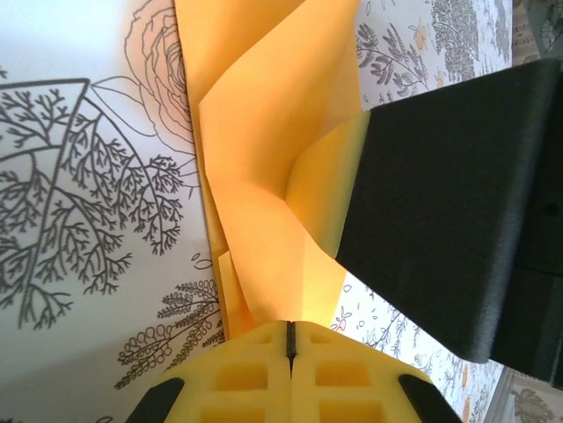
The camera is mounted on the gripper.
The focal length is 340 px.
Question: The point at <403, 92> closer than the point at <528, 257>? (Y/N)
Answer: N

Question: The point at <416, 285> closer than the point at <387, 322>? (Y/N)
Answer: Y

Question: Camera-to-point at <112, 244> range? Spell it out.
Answer: seventy-three millimetres

Question: Tell me the distance between the camera and the point at <127, 137>. Spell it out.
Answer: seventy-five millimetres

